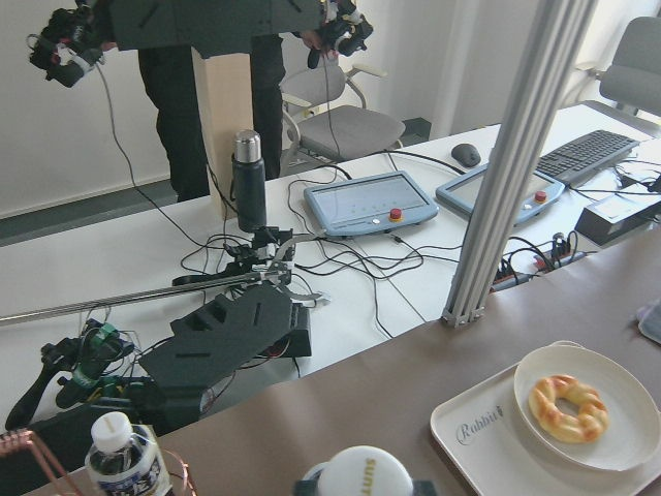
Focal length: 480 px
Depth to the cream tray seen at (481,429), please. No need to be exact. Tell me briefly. The distance from the camera to the cream tray seen at (481,429) is 674 mm.
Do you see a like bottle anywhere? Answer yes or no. Yes
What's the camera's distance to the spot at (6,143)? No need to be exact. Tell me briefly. Relative to the camera, the spot at (6,143) sits at a depth of 1999 mm.
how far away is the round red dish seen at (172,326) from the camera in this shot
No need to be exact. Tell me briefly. No round red dish in view, so I can't say.
